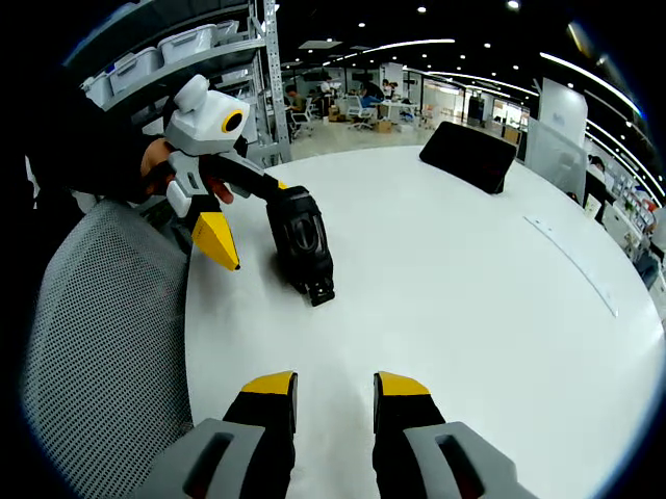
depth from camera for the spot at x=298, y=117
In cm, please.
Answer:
around 355.9 cm
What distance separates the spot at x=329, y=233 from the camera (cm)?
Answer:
around 27.8 cm
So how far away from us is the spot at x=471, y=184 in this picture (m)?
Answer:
around 0.391 m
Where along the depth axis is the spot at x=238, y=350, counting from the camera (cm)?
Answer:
around 17.2 cm
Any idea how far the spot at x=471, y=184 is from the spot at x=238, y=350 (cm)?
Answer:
around 50.8 cm
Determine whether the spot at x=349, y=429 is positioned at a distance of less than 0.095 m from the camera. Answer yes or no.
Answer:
no
